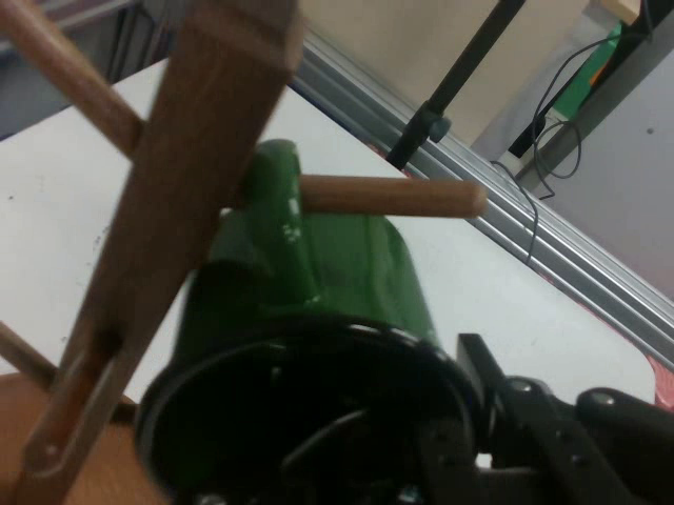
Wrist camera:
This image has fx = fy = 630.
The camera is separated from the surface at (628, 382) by 66.0 cm.
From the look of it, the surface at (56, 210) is 46.8 cm from the camera.
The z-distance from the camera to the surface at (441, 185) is 15.2 cm.
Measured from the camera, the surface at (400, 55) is 87.9 cm away.
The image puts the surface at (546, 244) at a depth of 87.1 cm.
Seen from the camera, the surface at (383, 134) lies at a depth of 88.1 cm.
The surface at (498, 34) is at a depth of 66.4 cm.
